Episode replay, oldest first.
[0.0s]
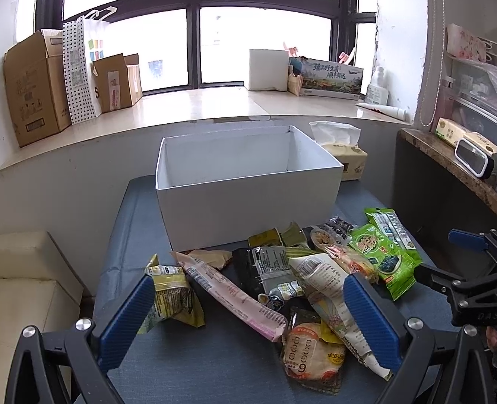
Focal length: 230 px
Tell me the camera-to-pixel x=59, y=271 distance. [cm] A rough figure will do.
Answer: 59 centimetres
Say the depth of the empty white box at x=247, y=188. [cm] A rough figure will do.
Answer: 32 centimetres
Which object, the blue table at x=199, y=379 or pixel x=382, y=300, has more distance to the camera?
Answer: The blue table at x=199, y=379
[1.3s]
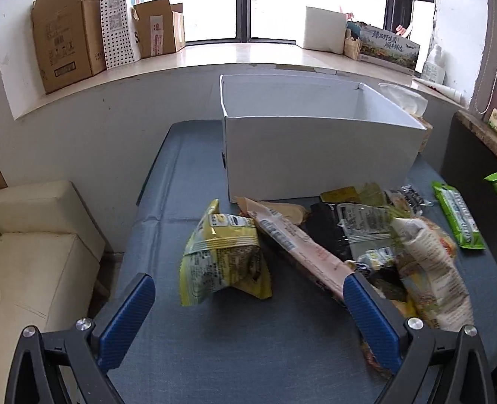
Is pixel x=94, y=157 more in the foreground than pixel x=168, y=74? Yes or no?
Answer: No
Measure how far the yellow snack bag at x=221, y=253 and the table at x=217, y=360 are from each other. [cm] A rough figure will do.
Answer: 10 centimetres
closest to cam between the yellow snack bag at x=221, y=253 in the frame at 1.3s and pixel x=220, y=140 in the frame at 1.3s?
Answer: The yellow snack bag at x=221, y=253 in the frame at 1.3s
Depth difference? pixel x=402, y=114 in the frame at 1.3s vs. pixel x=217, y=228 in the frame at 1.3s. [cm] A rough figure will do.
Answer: 11 centimetres
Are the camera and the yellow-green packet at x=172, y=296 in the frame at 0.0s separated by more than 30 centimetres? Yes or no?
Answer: No
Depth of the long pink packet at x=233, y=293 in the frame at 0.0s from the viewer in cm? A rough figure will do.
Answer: 24 centimetres
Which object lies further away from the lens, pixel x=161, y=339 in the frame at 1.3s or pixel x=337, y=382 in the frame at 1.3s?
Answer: Pixel x=161, y=339 in the frame at 1.3s
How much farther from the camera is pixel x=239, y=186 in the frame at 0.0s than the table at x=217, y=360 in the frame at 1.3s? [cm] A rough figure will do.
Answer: 15 centimetres
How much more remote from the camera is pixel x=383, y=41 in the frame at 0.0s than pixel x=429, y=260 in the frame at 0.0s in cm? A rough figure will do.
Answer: 32 centimetres
